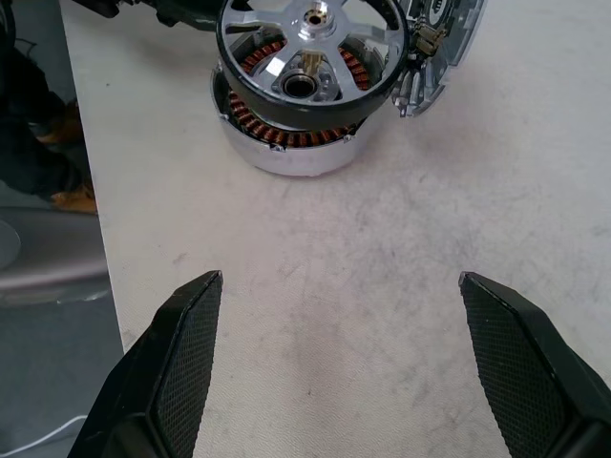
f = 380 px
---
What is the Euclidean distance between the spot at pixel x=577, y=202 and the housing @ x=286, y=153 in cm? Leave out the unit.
15.5
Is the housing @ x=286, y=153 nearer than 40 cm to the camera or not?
yes
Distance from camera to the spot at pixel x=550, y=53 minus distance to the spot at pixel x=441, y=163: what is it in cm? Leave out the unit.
3.7
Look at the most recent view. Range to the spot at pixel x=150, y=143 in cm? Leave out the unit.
22.1
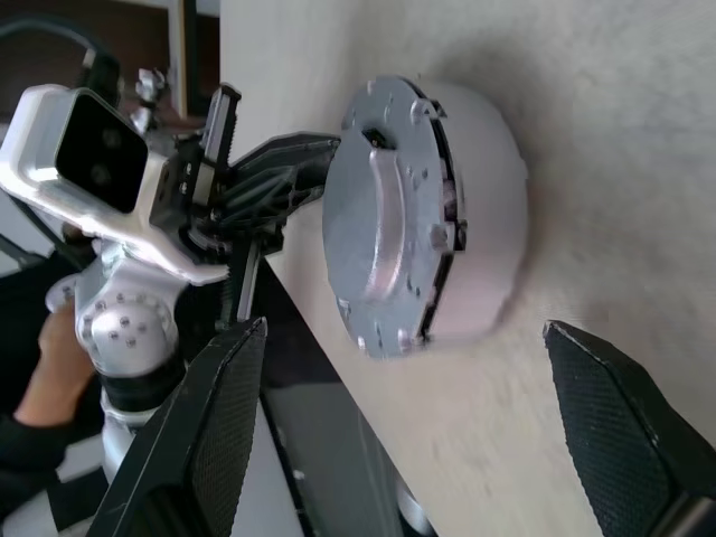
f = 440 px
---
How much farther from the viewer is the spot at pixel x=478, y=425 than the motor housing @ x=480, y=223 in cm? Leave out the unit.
5.0
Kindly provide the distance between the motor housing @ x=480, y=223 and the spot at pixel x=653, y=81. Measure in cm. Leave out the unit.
4.8
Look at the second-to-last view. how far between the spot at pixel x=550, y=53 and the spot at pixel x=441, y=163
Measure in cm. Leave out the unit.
12.3
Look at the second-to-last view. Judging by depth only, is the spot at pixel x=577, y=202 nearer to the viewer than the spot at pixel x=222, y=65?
no
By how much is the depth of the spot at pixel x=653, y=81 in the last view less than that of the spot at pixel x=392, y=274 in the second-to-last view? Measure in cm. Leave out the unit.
8.4
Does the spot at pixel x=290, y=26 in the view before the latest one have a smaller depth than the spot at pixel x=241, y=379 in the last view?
no
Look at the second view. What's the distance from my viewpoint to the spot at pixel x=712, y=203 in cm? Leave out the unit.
9.0
